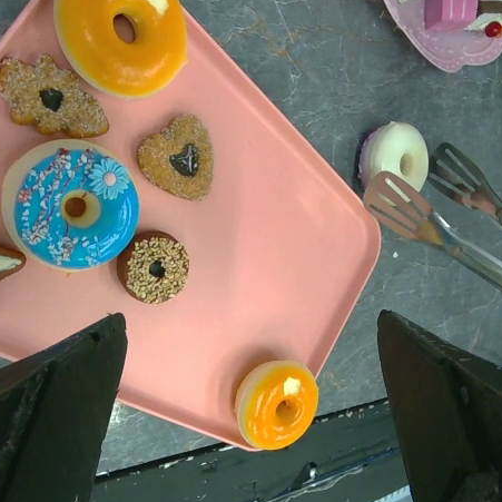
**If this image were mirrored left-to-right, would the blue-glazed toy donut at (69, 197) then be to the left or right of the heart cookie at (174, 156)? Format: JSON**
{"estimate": "right"}

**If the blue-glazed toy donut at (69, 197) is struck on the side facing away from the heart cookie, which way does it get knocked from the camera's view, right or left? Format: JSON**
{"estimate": "right"}

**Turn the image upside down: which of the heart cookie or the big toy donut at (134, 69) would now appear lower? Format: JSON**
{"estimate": "the big toy donut"}

